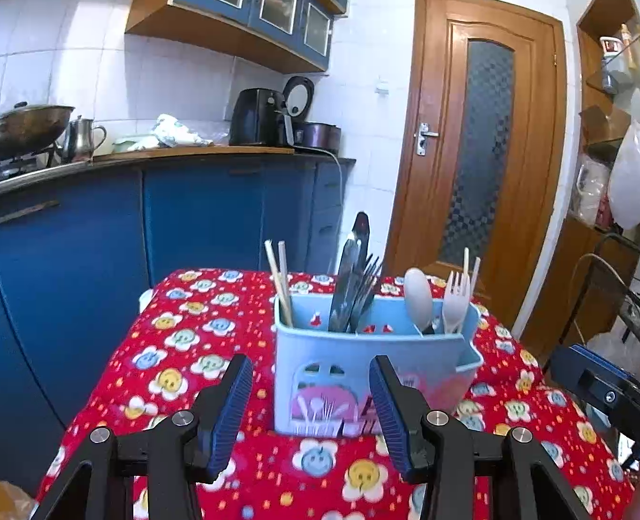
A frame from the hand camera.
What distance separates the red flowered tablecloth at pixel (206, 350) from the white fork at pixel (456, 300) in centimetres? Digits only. 27.6
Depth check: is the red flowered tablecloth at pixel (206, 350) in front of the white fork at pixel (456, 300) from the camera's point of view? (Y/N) N
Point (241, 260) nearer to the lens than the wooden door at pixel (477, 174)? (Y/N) Y
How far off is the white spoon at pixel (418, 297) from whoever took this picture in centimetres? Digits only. 25.5
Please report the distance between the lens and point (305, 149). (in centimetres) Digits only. 141.0
